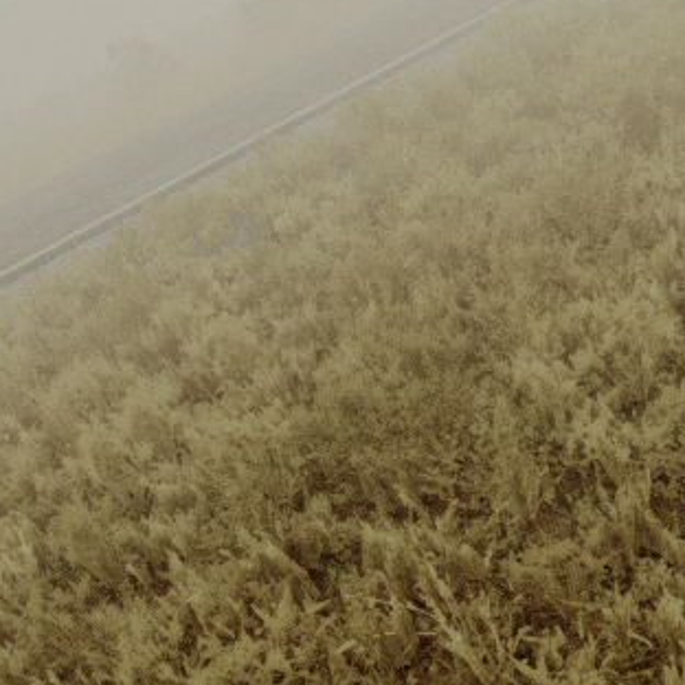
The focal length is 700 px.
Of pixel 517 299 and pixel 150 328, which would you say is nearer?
pixel 517 299

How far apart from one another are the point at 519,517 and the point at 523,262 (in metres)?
1.70

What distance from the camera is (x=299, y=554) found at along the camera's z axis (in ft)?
11.7

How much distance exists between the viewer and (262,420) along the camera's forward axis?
3.99 meters

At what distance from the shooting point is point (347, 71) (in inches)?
500

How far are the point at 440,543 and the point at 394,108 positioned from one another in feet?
23.2

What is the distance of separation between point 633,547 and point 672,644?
1.54ft

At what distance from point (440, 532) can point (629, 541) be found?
2.39 ft

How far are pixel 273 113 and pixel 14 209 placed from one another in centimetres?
593

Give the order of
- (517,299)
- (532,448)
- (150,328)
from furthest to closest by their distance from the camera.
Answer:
(150,328)
(517,299)
(532,448)

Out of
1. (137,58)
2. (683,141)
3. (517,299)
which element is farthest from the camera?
(137,58)

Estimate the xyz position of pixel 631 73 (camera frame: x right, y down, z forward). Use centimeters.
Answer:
(219, -211, 586)

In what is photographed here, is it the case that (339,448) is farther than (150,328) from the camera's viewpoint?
No

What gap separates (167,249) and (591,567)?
5.75 metres

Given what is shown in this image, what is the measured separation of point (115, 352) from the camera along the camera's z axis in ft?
21.2

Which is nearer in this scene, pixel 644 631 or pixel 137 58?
pixel 644 631

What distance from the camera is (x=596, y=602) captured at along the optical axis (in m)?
2.95

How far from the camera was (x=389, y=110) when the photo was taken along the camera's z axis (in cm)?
870

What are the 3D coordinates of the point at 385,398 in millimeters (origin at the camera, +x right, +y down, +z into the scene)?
(183, 273, 3591)

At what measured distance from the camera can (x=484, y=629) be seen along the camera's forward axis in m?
3.04

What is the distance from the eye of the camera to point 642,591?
2.99 metres

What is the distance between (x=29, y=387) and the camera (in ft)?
19.0

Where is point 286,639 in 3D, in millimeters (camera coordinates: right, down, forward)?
(-242, 1170, 2814)
